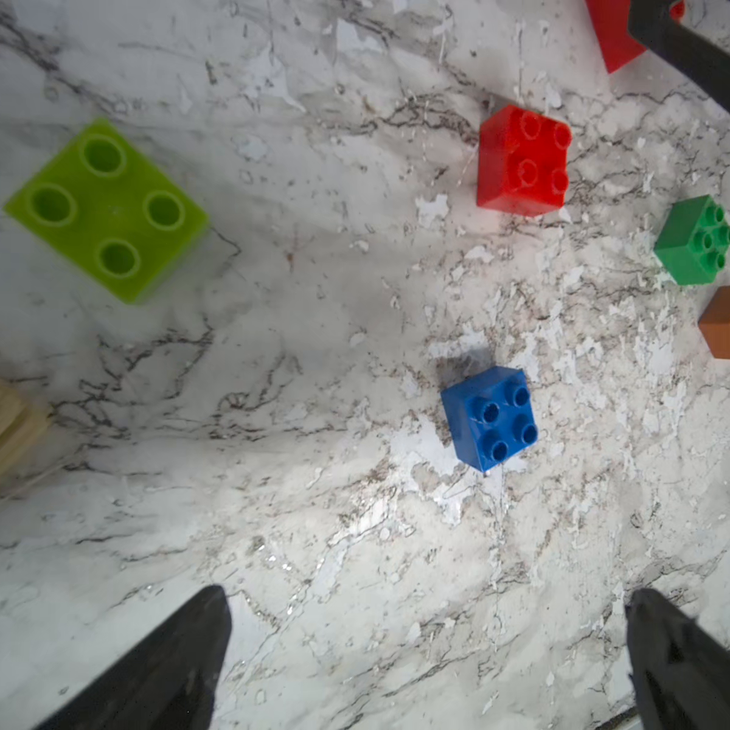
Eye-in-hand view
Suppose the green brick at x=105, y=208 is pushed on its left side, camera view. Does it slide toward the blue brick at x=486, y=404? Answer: yes
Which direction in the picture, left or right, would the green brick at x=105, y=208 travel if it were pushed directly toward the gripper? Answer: right
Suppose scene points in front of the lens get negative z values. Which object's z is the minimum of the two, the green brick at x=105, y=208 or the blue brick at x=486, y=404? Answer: the blue brick
